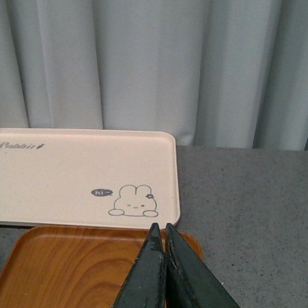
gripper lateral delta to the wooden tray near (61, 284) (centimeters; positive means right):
-8.0
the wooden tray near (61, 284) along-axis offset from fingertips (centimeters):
16.0
